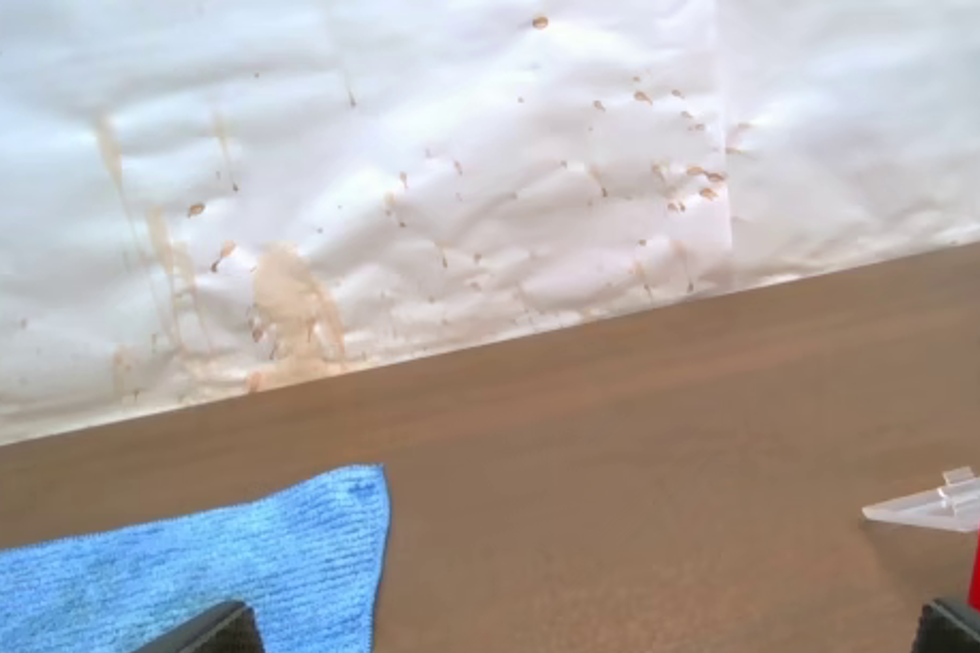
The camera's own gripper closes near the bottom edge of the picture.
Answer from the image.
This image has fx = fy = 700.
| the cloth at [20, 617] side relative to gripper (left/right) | left |
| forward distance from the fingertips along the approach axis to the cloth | 19 centimetres |
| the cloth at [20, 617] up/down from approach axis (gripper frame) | 20 centimetres down |
